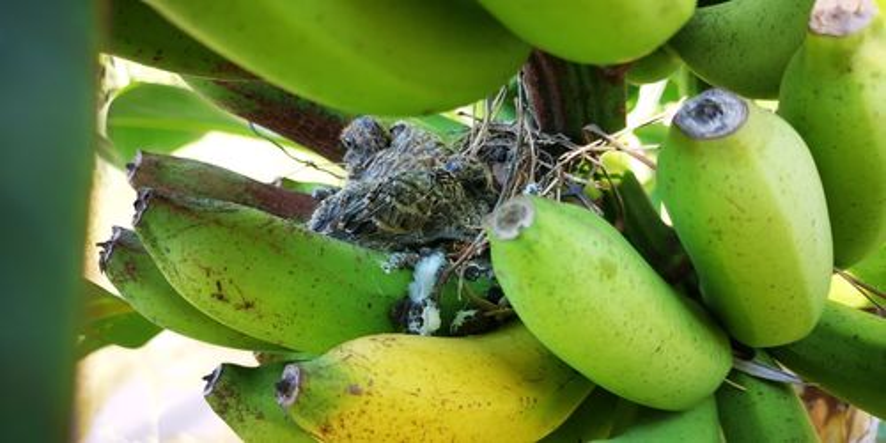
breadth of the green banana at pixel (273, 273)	1.5 inches.
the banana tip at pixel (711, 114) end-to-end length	0.8 inches.
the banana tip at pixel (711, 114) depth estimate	16.2 inches.
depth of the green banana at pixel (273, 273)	18.7 inches.
